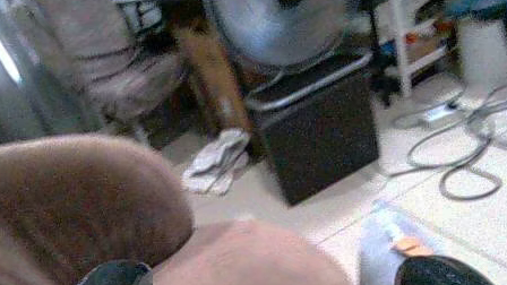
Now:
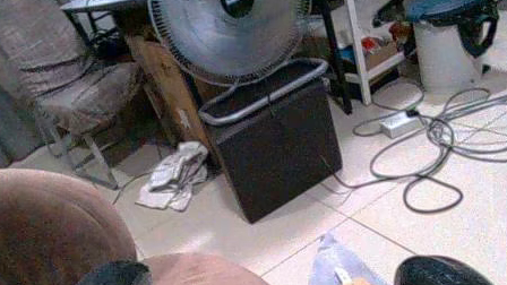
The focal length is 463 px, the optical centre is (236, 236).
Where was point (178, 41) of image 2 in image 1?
[230, 31]
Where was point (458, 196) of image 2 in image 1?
[495, 185]
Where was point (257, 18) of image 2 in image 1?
[305, 10]
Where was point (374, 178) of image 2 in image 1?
[412, 166]
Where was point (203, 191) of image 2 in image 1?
[243, 177]
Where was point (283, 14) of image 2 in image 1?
[331, 5]
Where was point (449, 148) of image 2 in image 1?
[488, 140]
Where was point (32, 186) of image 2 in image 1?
[108, 149]
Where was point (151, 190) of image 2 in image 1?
[193, 175]
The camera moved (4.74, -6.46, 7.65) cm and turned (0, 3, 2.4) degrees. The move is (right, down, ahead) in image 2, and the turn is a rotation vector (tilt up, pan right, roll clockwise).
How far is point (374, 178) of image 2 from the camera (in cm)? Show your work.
In image 1: (412, 166)
Lens distortion: small
With the camera's turn undone = (412, 166) rotated by (0, -3, -2.4) degrees = (382, 161)
Shift in y = 161 - 178 = -17 px
Pixels from centre = 161 - 236 = -75 px
Depth = (focal length * move down - pixels from centre * move ahead) / shift = (463 * (-6.46) - (-75) * 7.65) / (-17) = (-2990.98 - (-573.75)) / (-17) = -2417.23 / (-17) = 142.2 cm
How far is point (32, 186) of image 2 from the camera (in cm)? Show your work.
In image 1: (108, 149)
Lens distortion: small
With the camera's turn undone = (108, 149) rotated by (0, -3, -2.4) degrees = (78, 154)
Shift in x = 78 - 32 = 46 px
Pixels from centre = 78 - 236 = -158 px
Depth = (focal length * move right - pixels from centre * move ahead) / shift = (463 * 4.74 - (-158) * 7.65) / 46 = (2194.62 - (-1208.7)) / 46 = 3403.32 / 46 = 74.0 cm
